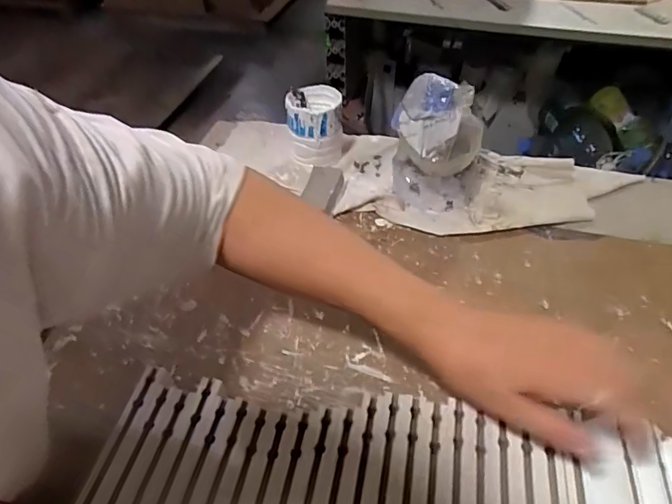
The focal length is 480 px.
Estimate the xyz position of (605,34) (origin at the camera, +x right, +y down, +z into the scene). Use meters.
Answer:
(0.533, -0.430, 0.956)

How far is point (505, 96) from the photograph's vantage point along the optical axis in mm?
1552

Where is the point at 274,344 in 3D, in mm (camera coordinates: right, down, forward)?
(-56, 84, 439)

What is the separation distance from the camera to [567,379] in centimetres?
29.4

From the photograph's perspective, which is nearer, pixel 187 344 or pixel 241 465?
pixel 241 465

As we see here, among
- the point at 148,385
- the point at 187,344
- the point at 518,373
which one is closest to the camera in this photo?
the point at 518,373

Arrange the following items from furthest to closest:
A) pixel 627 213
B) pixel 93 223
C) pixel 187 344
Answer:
pixel 627 213 → pixel 187 344 → pixel 93 223

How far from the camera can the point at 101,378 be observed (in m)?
0.420

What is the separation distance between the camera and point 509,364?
0.309 m

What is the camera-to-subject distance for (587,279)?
475 millimetres

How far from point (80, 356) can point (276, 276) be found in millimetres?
210

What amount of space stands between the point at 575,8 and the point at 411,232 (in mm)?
861

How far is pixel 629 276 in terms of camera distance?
0.467 metres

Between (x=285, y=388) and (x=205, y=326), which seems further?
(x=205, y=326)

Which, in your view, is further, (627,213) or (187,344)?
(627,213)

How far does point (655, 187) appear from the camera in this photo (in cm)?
57.3

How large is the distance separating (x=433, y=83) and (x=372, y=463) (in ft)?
1.267

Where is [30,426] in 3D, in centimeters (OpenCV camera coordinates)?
(-16.4, 9.4, 26.0)

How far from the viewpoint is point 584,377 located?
29.3cm

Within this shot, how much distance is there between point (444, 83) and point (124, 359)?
0.415 meters

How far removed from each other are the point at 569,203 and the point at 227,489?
464mm

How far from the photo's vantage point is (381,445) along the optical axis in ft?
1.100

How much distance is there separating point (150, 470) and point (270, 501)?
0.085 meters
